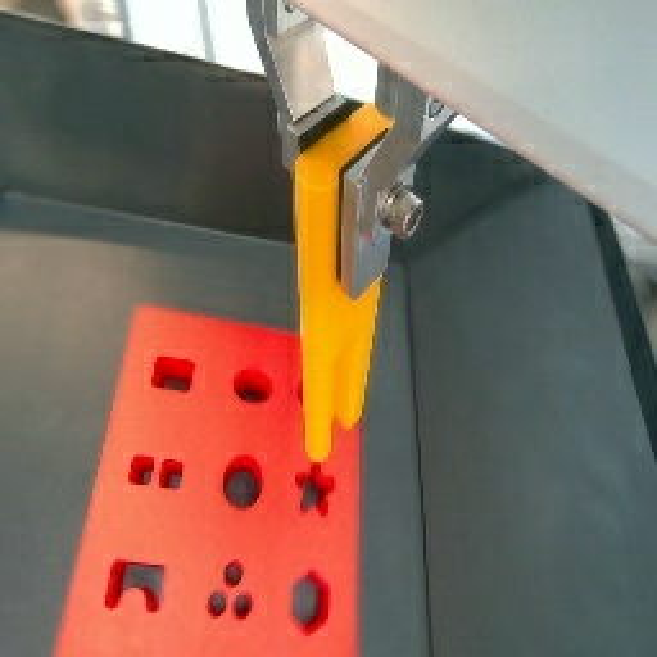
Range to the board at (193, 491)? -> 35 centimetres
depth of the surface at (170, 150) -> 43 centimetres
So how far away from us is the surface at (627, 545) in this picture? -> 32 centimetres
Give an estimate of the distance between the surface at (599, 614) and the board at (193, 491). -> 34 centimetres
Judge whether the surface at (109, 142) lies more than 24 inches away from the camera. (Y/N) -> N
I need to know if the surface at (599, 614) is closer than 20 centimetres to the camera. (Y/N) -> N
